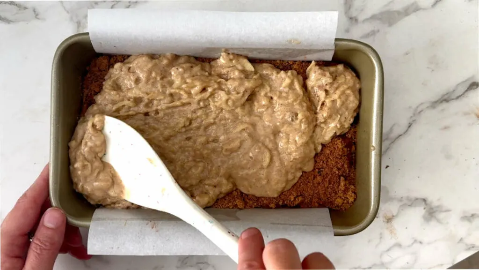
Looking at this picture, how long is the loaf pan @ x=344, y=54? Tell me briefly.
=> Somewhere around 23.4cm.
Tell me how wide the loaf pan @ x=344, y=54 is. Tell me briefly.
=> Just about 13.8cm.
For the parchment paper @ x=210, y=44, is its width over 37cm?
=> No
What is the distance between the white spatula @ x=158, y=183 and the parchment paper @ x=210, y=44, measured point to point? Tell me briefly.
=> 10.6cm or so.
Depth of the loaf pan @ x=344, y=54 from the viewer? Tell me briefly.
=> 40.6cm or so.
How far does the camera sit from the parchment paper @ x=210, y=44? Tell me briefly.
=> Approximately 40.0cm.
